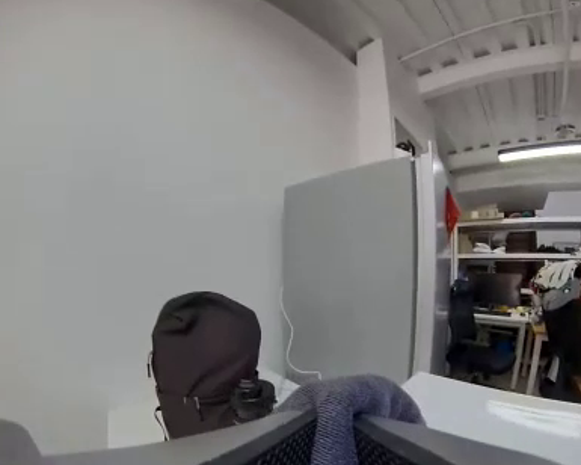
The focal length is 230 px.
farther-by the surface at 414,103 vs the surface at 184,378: 1238 millimetres
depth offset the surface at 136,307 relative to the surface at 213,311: 135 millimetres
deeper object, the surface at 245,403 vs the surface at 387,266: the surface at 387,266
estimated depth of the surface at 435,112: 2119 millimetres
